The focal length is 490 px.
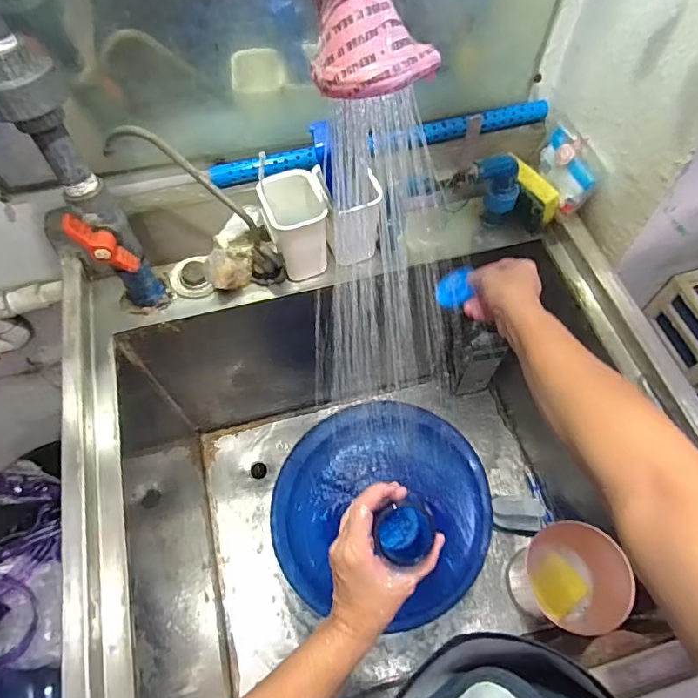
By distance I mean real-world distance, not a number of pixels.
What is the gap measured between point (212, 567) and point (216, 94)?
2.486 ft

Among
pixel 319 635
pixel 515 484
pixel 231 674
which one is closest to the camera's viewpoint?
pixel 319 635

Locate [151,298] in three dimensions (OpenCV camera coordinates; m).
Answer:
(-0.264, -0.066, 0.663)

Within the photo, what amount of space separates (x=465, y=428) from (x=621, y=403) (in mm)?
644

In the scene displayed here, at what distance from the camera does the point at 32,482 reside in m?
0.95

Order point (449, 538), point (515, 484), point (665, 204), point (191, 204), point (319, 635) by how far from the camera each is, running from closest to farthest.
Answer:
1. point (319, 635)
2. point (449, 538)
3. point (665, 204)
4. point (191, 204)
5. point (515, 484)

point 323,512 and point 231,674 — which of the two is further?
point 231,674

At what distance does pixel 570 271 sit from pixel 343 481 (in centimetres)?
44.7

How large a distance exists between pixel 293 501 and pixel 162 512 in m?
0.54

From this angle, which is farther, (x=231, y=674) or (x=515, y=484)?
(x=515, y=484)

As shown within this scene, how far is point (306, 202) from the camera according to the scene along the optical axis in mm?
664

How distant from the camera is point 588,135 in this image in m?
0.68

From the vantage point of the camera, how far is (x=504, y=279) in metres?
0.54

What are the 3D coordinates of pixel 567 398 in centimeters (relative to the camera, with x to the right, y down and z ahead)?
(18.9, 4.3, 41.9)

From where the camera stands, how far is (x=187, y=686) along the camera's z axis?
77.1cm

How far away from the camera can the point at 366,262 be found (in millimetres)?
727

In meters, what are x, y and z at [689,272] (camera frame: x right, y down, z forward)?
(0.531, -0.117, 0.760)

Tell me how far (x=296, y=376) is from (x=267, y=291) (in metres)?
0.38

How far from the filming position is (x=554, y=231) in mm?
725

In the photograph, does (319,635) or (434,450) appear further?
(434,450)

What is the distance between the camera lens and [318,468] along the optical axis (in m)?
0.53

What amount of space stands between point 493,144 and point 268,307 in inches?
19.51

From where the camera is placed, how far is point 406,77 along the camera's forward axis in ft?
0.86
